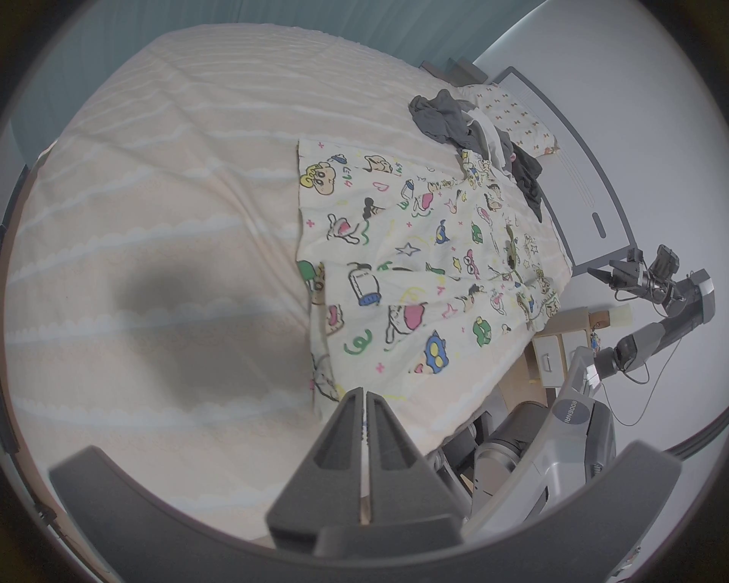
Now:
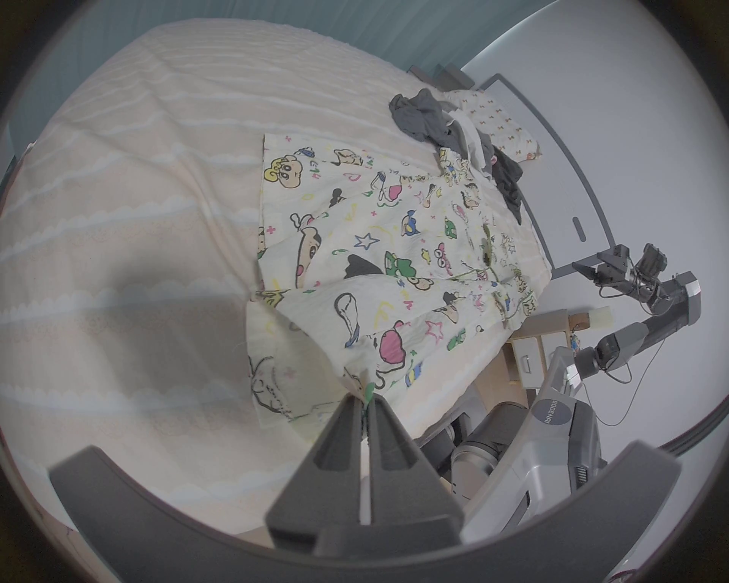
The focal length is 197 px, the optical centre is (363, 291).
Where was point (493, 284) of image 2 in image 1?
[517, 284]
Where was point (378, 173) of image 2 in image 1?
[407, 182]
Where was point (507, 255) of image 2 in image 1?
[529, 256]
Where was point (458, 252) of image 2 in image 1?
[485, 257]
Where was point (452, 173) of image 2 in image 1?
[475, 175]
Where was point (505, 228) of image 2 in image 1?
[527, 227]
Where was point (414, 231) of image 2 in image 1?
[444, 239]
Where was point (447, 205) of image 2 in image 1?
[472, 210]
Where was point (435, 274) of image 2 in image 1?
[465, 281]
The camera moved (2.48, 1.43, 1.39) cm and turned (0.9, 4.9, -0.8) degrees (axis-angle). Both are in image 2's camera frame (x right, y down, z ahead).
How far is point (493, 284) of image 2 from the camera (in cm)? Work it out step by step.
Match in image 1: (517, 284)
Lens distortion: too large to triangulate
Estimated depth ≈ 31.7 cm
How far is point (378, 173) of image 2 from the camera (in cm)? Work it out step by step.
Match in image 1: (407, 182)
Lens distortion: too large to triangulate
Estimated depth ≈ 25.8 cm
